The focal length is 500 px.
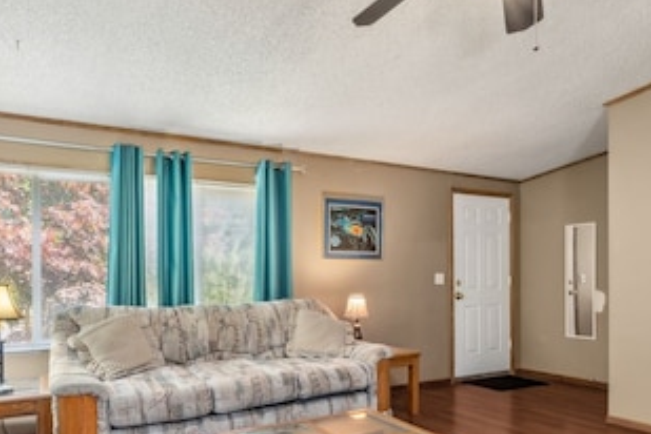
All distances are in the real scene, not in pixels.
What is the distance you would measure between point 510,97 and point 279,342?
8.28ft

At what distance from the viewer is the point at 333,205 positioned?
480 centimetres

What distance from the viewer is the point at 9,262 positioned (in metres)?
3.44

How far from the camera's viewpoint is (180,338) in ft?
11.3

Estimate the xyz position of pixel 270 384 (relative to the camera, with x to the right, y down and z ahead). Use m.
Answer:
(-0.35, 1.06, 2.97)

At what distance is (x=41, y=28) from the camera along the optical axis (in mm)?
2627

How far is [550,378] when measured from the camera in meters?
5.30

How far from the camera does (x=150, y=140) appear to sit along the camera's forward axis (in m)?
4.01

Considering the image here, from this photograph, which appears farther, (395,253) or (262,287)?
(395,253)

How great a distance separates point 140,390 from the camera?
2.59 metres

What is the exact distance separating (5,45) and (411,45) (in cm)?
225

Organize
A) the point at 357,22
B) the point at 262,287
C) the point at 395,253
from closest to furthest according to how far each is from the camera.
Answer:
the point at 357,22, the point at 262,287, the point at 395,253

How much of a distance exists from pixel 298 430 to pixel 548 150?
156 inches

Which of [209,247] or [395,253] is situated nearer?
[209,247]

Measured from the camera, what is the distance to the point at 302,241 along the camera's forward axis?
15.1ft

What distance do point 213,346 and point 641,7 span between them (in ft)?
10.9

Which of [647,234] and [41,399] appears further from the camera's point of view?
[647,234]

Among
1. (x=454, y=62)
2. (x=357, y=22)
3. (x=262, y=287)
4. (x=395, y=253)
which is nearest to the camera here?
(x=357, y=22)

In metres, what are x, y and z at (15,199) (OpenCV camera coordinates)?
(-2.23, -0.10, 3.52)

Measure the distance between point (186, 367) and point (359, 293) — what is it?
77.5 inches

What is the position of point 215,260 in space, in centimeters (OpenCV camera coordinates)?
(-95, 40, 422)

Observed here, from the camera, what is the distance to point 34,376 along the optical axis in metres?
3.37

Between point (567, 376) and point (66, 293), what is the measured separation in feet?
15.8
